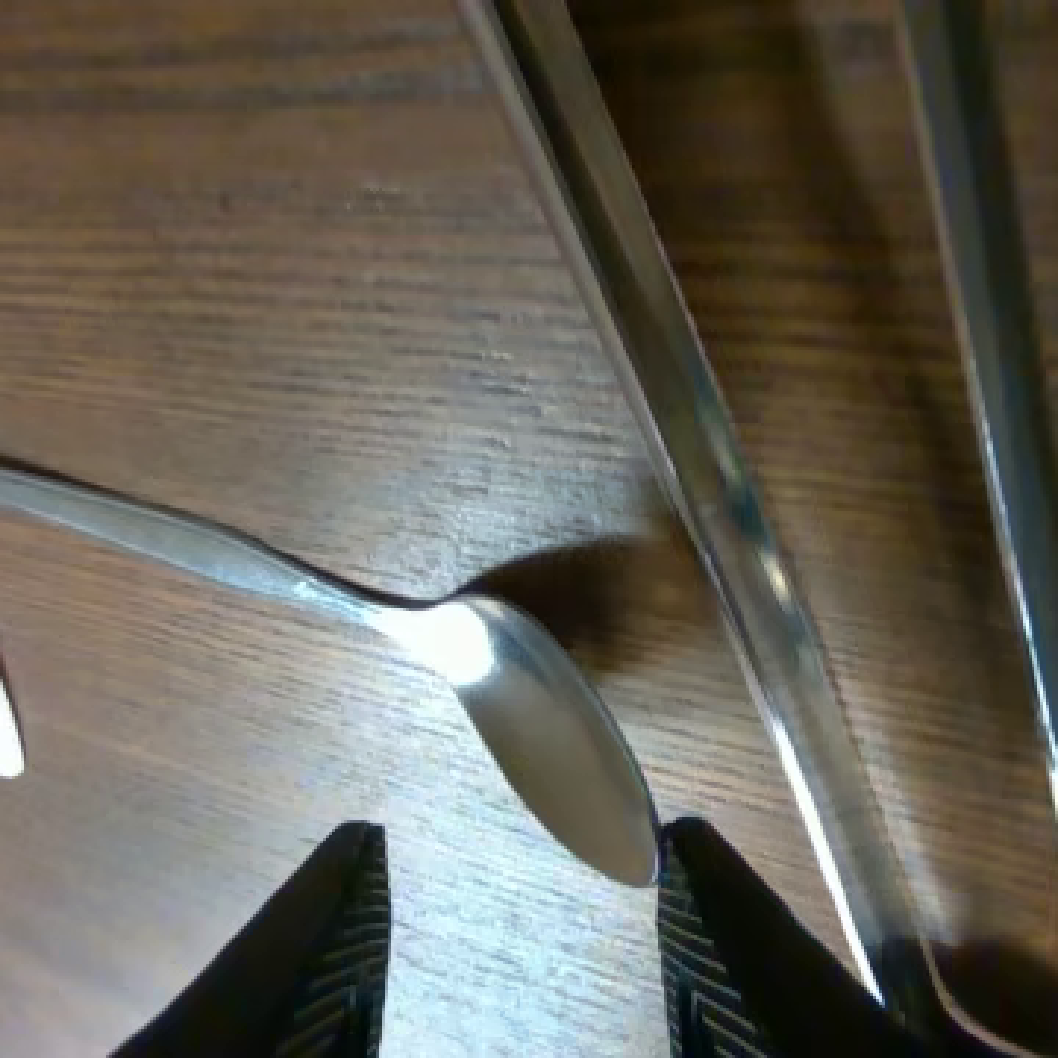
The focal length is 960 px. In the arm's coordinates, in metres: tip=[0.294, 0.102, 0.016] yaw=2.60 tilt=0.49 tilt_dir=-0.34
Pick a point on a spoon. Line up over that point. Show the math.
Spoon: pixel (465, 636)
Spot straight below the gripper: (617, 724)
Gap right in the image ~ -0.021 m
Gap up in the image ~ 0.005 m
Image right, in the arm's axes = (cos(yaw), sin(yaw)) = (cos(2.60), sin(2.60)) = (-0.857, 0.516)
Image up, in the arm's axes = (-sin(yaw), cos(yaw)) = (-0.516, -0.857)
Move = gap right * image right + gap up * image up = -0.021 * (-0.857, 0.516) + 0.005 * (-0.516, -0.857) = (0.015, -0.015) m
Target = tip + move = (0.294, 0.102) + (0.015, -0.015) = (0.309, 0.087) m
Length of the move = sqrt(0.015**2 + (-0.015)**2) = 0.021 m
Already lined up (within 0.02 m)? 0.021 >= 0.02, so no
